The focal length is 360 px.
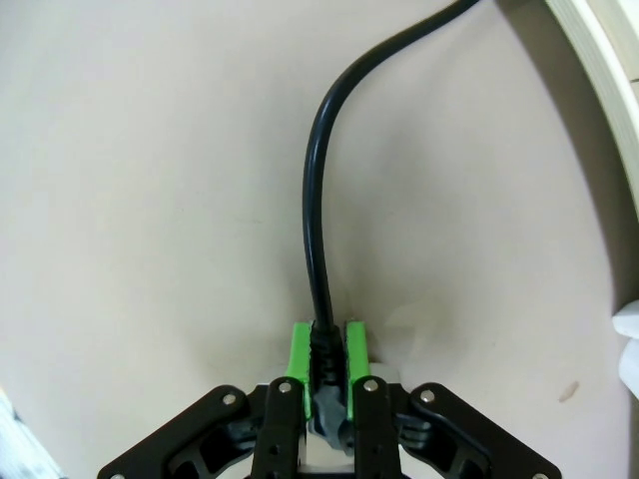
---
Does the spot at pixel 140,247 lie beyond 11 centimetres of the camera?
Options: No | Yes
Yes
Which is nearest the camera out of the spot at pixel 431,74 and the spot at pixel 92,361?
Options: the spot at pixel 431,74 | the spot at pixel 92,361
the spot at pixel 431,74
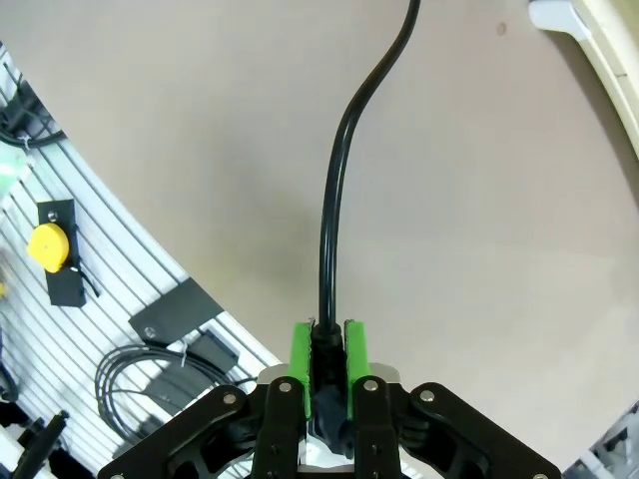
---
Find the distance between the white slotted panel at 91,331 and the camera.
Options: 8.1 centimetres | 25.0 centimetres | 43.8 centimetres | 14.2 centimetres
43.8 centimetres
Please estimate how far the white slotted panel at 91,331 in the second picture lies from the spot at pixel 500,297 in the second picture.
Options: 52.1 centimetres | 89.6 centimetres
52.1 centimetres
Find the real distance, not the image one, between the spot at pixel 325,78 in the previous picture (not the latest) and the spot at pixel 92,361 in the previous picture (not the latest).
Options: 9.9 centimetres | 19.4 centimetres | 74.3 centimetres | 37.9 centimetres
19.4 centimetres
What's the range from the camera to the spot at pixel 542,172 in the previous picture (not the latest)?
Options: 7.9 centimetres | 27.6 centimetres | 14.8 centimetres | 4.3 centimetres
14.8 centimetres
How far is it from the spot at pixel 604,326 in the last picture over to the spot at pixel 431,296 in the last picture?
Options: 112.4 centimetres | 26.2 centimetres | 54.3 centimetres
26.2 centimetres
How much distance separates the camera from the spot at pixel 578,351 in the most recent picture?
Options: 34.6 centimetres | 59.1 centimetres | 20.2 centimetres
34.6 centimetres
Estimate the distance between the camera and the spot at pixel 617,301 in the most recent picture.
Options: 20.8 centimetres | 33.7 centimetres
33.7 centimetres
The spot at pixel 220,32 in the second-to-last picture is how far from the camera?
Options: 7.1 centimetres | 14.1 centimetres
14.1 centimetres
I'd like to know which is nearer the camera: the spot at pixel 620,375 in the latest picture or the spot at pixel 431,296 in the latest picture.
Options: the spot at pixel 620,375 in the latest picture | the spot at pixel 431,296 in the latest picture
the spot at pixel 431,296 in the latest picture
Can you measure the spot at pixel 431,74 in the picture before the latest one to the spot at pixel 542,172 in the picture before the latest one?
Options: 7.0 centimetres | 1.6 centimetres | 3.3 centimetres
7.0 centimetres
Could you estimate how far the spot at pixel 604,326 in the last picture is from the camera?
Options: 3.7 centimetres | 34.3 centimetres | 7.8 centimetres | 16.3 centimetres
34.3 centimetres
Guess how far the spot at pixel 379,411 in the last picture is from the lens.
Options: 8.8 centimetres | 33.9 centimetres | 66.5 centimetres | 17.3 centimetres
8.8 centimetres
